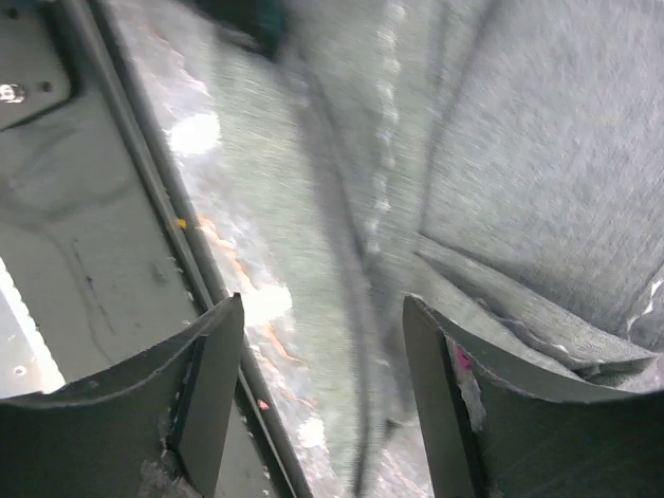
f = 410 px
Operator: Point [178, 383] — depth?
Robot: Close to 8.5 centimeters.
Operator: Depth to point [280, 231], please.
Robot: 20.0 centimeters.
Operator: how far away is point [516, 240] from the camera in this shot
Robot: The camera is 22.2 centimeters from point [516, 240].
Operator: which one closer to camera, point [571, 273] or point [388, 464]?
Robot: That would be point [571, 273].
Operator: What is the distance between the camera and point [370, 63]?
Robot: I'd estimate 21.2 centimeters.
Operator: Let me know the depth of point [380, 21].
Robot: Depth: 20.8 centimeters.
Operator: How far apart, point to point, are point [516, 240] and point [380, 21]?
Robot: Straight line: 13.4 centimeters.
